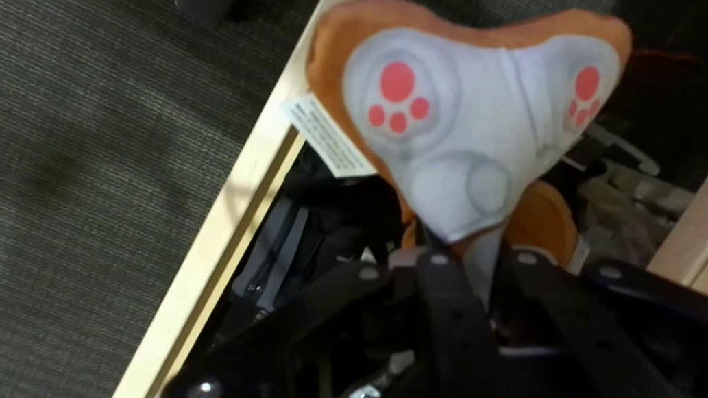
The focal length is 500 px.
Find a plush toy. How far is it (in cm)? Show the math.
Pixel: (473, 109)
Opposite edges: (321, 19), (555, 162)
Apparent size = sqrt((555 - 321)**2 + (162 - 19)**2) = 274 px
True size ~ 7.3 cm
Depth = focal length * true size / apparent size = 500 * 7.3 / 274 = 13.3 cm
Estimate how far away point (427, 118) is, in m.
0.13
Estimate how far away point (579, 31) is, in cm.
13.6
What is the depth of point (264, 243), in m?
0.36
